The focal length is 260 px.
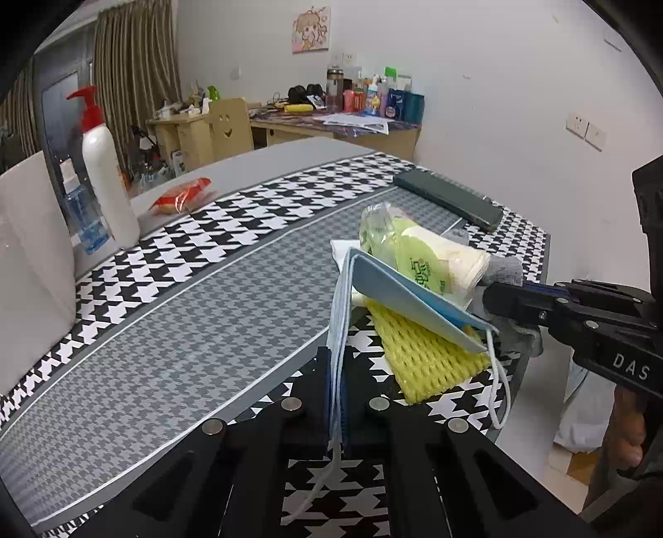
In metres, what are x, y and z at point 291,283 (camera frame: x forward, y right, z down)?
(0.195, -0.032, -0.004)

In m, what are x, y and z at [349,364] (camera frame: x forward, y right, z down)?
(0.102, 0.007, 0.031)

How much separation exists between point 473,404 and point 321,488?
0.103 m

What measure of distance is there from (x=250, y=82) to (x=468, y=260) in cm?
211.4

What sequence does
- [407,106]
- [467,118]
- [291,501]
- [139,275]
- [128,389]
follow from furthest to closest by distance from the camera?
[407,106] > [467,118] > [139,275] > [128,389] > [291,501]

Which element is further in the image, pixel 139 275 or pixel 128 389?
pixel 139 275

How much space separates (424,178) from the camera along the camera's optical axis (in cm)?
34.2

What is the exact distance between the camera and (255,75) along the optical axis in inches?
51.98

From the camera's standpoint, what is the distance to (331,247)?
0.753ft

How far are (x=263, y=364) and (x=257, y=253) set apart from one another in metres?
0.108

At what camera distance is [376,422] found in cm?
7.2

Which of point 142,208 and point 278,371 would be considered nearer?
point 278,371

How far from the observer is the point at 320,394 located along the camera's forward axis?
0.281 feet

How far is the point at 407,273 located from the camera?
0.130m

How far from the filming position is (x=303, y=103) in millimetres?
1016

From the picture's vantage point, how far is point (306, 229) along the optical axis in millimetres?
248

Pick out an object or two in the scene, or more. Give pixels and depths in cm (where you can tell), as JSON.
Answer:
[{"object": "yellow foam net", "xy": [427, 356]}, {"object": "tissue pack", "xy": [423, 257], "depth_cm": 12.9}, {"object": "table", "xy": [174, 331], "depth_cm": 15.6}, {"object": "blue mask", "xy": [398, 294], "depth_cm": 12.4}]

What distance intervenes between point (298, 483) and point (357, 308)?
4.78 inches
